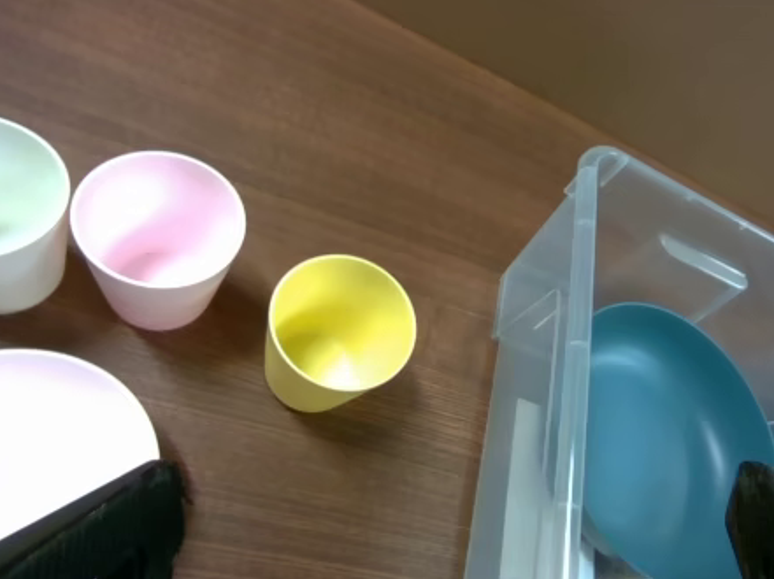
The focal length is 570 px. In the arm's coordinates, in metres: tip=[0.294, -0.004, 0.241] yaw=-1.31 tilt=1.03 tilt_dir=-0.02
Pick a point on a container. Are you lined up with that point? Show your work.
Container: pixel (573, 376)
Spot straight below the gripper: (248, 569)
Gap right in the picture ≈ 0.121 m
Gap up in the picture ≈ 0.084 m
Picture right, in the arm's axes = (cos(yaw), sin(yaw)) = (cos(-1.31), sin(-1.31)) = (0.258, -0.966)
Picture up, in the arm's axes = (-sin(yaw), cos(yaw)) = (0.966, 0.258)
Move = gap right × picture right + gap up × picture up = 0.121 × (0.258, -0.966) + 0.084 × (0.966, 0.258) = (0.112, -0.095) m
New position = tip + move = (0.294, -0.004) + (0.112, -0.095) = (0.406, -0.099) m
Length of the move = √(0.112² + (-0.095)²) = 0.147 m
Lined up (within 0.02 m)? 0.147 ≥ 0.02, so no
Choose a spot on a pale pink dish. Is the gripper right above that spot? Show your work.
Pale pink dish: pixel (2, 446)
Spot straight below the gripper: (248, 569)
Gap right in the picture ≈ -0.124 m
Gap up in the picture ≈ 0.049 m
Picture right, in the arm's axes = (cos(yaw), sin(yaw)) = (cos(-1.31), sin(-1.31)) = (0.258, -0.966)
Picture up, in the arm's axes = (-sin(yaw), cos(yaw)) = (0.966, 0.258)
Move = gap right × picture right + gap up × picture up = -0.124 × (0.258, -0.966) + 0.049 × (0.966, 0.258) = (0.015, 0.132) m
New position = tip + move = (0.294, -0.004) + (0.015, 0.132) = (0.309, 0.128) m
Length of the move = √(0.015² + 0.132²) = 0.133 m
Lined up (within 0.02 m)? 0.133 ≥ 0.02, so no
